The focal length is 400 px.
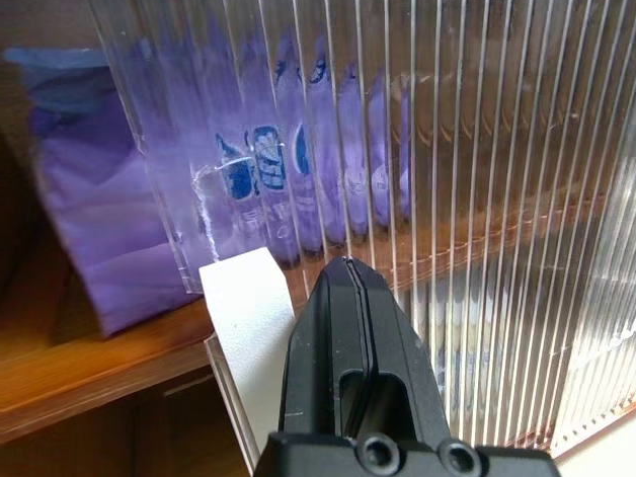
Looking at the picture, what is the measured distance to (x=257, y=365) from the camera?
0.306 ft

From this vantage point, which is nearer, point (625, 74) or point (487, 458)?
point (487, 458)

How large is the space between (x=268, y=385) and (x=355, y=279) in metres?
0.033

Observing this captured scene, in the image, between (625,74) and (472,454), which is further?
(625,74)

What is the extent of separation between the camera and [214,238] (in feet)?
0.397

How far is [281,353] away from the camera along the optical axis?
3.74 inches

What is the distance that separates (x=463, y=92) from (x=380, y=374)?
0.375 ft

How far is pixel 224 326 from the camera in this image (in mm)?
93

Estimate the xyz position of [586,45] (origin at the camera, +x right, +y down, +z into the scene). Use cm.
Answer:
(11.1, -8.0, 16.2)

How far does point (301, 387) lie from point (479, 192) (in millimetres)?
127

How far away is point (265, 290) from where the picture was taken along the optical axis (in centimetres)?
9.5

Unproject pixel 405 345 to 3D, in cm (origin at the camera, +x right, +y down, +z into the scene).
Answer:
(1.6, 2.0, 7.4)

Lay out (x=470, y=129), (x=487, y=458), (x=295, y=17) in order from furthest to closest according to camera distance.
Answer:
(x=470, y=129) → (x=295, y=17) → (x=487, y=458)

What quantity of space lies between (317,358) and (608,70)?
7.28 inches

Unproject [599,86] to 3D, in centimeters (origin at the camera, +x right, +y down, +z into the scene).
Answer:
(12.4, -6.7, 17.3)

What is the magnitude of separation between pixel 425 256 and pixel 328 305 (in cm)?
9.2

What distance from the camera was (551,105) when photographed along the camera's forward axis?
16.8 cm

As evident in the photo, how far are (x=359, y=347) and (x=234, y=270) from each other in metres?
0.040

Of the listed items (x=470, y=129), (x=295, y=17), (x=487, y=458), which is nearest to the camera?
(x=487, y=458)

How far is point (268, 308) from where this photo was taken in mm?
94

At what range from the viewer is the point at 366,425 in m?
0.074

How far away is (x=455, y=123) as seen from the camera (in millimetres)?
150
